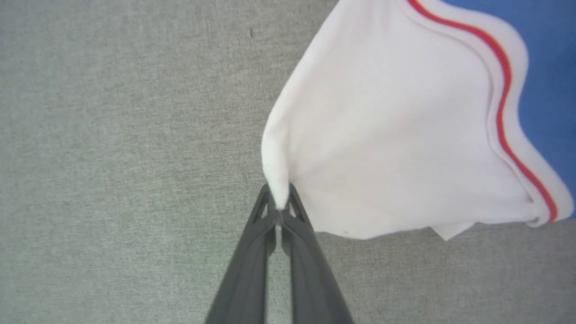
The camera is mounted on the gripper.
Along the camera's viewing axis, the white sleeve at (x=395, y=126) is 4 inches out.
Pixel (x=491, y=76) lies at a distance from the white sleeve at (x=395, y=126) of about 2 inches.
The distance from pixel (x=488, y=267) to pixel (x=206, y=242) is 6 inches.
